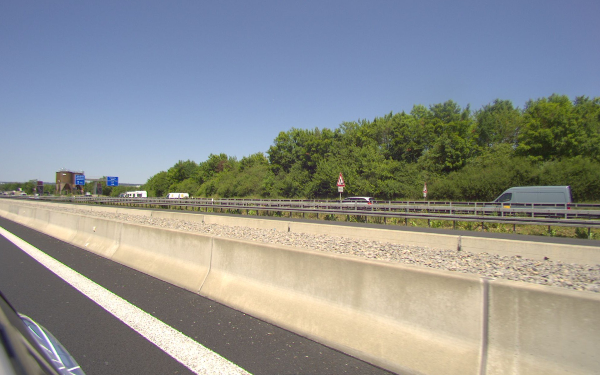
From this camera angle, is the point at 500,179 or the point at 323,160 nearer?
the point at 500,179

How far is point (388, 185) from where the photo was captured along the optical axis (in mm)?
40238

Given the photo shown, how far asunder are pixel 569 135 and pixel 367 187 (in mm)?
21460

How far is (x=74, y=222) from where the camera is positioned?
9133 millimetres

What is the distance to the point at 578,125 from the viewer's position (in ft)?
104

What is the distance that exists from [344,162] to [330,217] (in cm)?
2652

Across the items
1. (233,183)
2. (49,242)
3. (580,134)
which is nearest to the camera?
(49,242)

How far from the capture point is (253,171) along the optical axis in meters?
70.3

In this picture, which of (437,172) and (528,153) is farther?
(437,172)

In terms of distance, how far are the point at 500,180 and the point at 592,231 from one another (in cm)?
2119

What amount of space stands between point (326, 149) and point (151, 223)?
46.1m

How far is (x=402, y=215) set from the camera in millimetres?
18272

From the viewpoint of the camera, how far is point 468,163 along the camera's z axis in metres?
37.4

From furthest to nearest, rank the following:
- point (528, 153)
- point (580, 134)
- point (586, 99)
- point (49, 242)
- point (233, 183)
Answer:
point (233, 183), point (586, 99), point (528, 153), point (580, 134), point (49, 242)

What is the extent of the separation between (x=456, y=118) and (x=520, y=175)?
1080 centimetres

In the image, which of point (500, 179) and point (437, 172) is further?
point (437, 172)

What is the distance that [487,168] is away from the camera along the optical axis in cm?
3437

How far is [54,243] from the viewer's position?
30.2 feet

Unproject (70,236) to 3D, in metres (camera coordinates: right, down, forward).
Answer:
(-6.48, 1.41, 9.00)

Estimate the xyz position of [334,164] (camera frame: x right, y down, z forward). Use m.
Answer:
(6.15, -3.36, 48.71)

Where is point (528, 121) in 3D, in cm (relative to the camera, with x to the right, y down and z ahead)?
(2595, -697, 3463)

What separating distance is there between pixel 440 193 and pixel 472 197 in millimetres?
3251

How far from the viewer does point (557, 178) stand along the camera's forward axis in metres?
29.6
